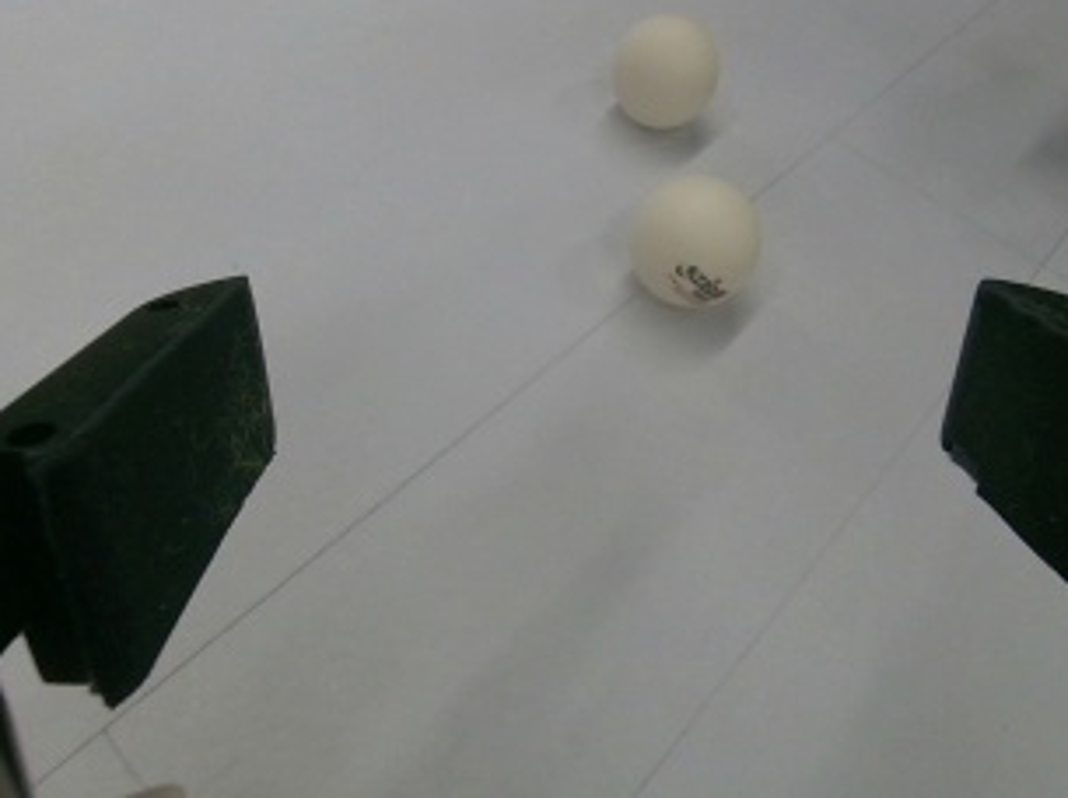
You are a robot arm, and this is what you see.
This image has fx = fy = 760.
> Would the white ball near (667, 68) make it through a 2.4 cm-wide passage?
no
